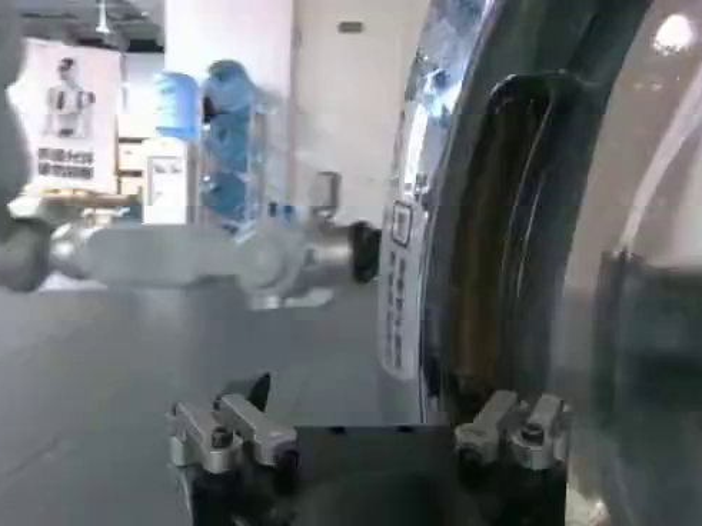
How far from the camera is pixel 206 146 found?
2.77 m

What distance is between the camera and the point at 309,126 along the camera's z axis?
3126 millimetres

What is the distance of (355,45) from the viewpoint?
3059 mm

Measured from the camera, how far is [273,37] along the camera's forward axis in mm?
2962

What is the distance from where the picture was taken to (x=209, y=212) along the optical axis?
9.302 feet

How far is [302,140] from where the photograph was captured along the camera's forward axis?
10.292 feet

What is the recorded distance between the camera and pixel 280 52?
2.98 metres

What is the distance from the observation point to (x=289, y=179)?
316.8 cm

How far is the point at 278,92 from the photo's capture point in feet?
9.90

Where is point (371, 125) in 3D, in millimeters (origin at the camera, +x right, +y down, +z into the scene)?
(133, -925, 3153)
